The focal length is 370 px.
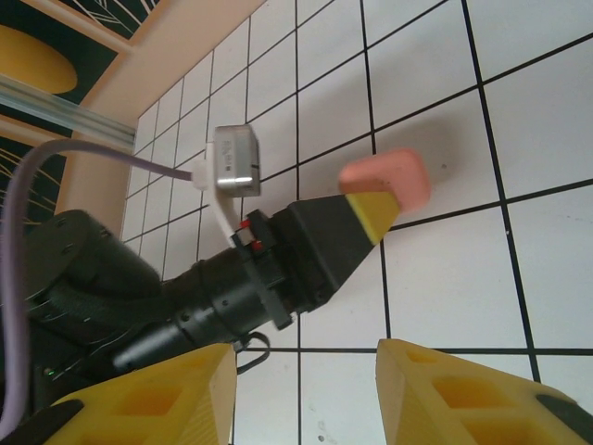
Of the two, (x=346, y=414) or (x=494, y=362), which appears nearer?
(x=494, y=362)

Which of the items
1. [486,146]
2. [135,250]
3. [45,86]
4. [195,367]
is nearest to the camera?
[195,367]

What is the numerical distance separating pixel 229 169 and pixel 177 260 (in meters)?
0.382

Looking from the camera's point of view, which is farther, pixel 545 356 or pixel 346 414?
pixel 346 414

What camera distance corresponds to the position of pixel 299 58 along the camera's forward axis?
0.460 metres

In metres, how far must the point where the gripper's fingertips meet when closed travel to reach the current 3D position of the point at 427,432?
0.040

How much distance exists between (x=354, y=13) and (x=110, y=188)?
67.0 centimetres

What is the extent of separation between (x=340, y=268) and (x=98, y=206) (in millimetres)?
761

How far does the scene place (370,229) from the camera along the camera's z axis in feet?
0.706

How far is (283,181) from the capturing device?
430 mm

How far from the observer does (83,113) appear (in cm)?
80.6

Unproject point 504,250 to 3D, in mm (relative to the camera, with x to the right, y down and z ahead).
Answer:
(143, 17, 250)

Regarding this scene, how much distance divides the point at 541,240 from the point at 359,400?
0.184 meters

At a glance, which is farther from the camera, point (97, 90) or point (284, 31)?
point (97, 90)

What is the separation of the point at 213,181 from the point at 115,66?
612 mm

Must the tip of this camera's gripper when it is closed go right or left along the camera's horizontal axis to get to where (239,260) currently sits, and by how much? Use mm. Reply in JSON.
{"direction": "left", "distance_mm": 34}

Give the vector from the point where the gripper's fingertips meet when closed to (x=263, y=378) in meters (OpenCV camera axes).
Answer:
(-0.036, 0.125, 0.289)

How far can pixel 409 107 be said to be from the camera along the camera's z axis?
331mm

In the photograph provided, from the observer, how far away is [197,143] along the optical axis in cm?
60.5

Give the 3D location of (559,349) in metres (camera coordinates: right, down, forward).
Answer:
(0.158, 0.074, 0.218)

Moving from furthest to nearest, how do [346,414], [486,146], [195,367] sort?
1. [346,414]
2. [486,146]
3. [195,367]

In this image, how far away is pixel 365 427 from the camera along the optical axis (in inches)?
11.50

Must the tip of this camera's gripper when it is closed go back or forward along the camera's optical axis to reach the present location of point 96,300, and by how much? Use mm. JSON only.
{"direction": "forward", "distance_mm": 87}

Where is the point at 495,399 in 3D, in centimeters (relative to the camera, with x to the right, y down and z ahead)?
(3.5, 3.1, 6.4)

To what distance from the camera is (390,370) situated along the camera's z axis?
0.080 metres

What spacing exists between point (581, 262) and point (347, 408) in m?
0.204

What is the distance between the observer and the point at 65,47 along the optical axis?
0.640 meters
